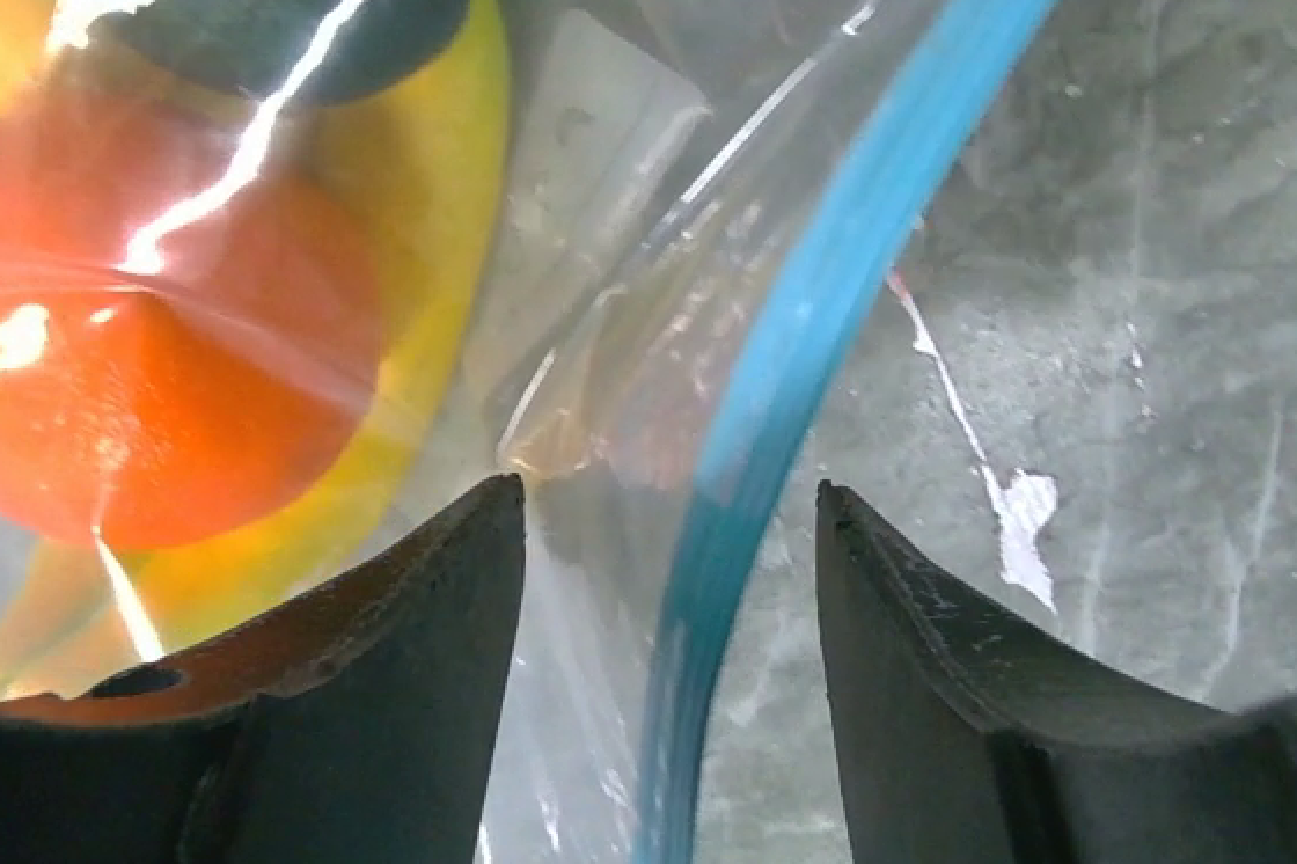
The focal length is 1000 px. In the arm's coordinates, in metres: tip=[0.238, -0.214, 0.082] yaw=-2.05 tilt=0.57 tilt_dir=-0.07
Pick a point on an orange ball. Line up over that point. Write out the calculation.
Orange ball: at (128, 290)
Going straight down, the gripper lands at: (761, 354)
Error right in the picture ≈ -0.081 m
Error up in the picture ≈ 0.029 m
Picture right, in the arm's axes = (cos(yaw), sin(yaw)) = (cos(-2.05), sin(-2.05)) = (-0.461, -0.887)
Picture up, in the arm's axes = (-sin(yaw), cos(yaw)) = (0.887, -0.461)
Move = error right · picture right + error up · picture up = -0.081 · (-0.461, -0.887) + 0.029 · (0.887, -0.461) = (0.063, 0.058) m
New position = tip + move = (0.238, -0.214) + (0.063, 0.058) = (0.301, -0.156) m
Distance to move = √(0.063² + 0.058²) = 0.086 m
Lined up to begin with (within 0.02 m)? 0.086 ≥ 0.02, so no
